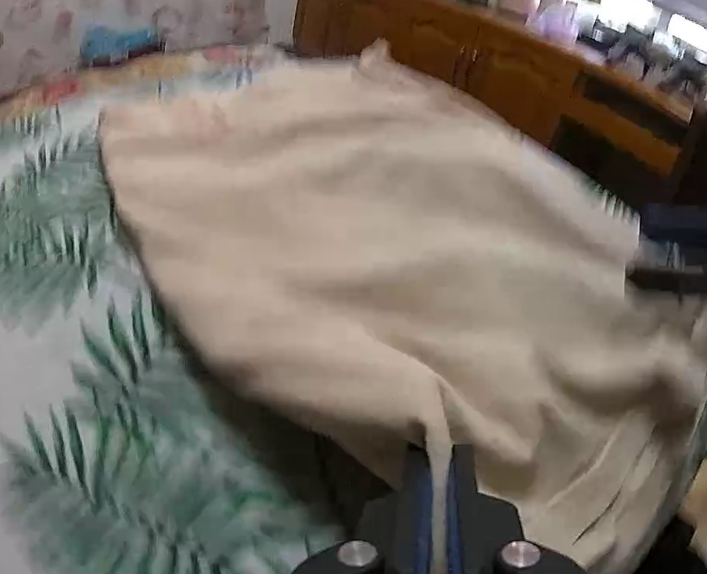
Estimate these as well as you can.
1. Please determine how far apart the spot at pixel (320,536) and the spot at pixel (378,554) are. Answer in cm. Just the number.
7.7
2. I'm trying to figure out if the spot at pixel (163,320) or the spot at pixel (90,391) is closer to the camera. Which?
spot at pixel (90,391)
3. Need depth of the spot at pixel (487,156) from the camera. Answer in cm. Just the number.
26.2
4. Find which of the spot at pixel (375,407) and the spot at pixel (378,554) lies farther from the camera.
spot at pixel (375,407)
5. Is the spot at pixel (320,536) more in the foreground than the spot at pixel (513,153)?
yep
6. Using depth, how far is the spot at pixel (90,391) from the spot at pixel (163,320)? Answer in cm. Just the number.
4.7
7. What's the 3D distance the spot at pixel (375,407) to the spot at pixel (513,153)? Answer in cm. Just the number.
20.0
